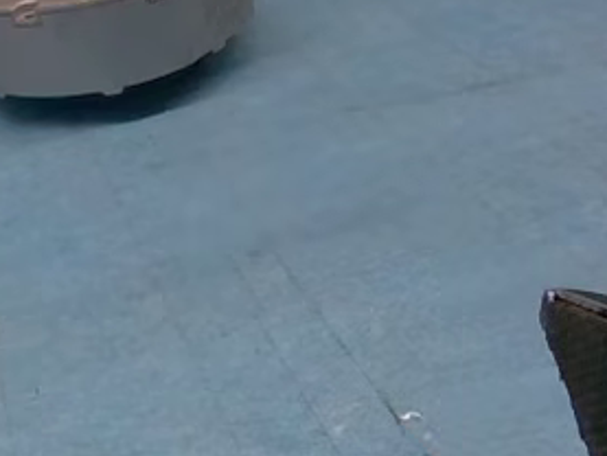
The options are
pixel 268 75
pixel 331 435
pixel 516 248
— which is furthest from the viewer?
pixel 268 75

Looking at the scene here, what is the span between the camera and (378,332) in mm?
191

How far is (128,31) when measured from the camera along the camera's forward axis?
24.7 centimetres

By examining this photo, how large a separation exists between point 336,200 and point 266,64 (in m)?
0.076

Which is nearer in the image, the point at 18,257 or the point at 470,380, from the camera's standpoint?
the point at 470,380

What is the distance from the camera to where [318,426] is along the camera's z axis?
0.174 meters

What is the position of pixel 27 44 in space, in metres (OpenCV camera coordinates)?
(-0.081, -0.054, 0.247)

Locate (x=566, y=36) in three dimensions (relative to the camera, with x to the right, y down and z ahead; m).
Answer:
(0.083, -0.062, 0.288)

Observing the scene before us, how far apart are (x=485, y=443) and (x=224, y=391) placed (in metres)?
0.052

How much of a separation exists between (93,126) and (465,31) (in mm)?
127

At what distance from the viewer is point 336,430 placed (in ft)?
0.568

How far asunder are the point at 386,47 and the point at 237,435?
15.9 centimetres

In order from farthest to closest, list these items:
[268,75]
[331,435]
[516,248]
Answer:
[268,75], [516,248], [331,435]

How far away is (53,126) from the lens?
0.260 m

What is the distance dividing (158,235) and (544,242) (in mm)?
93

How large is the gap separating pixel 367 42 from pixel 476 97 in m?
0.048

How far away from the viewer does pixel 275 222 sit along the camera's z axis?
220mm

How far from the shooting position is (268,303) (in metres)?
0.199

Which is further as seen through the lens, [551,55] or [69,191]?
[551,55]

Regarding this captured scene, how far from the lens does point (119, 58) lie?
25.1cm

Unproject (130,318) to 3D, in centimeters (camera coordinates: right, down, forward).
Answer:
(-4.0, 2.1, 19.6)

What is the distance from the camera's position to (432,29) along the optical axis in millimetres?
297

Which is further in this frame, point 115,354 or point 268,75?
point 268,75
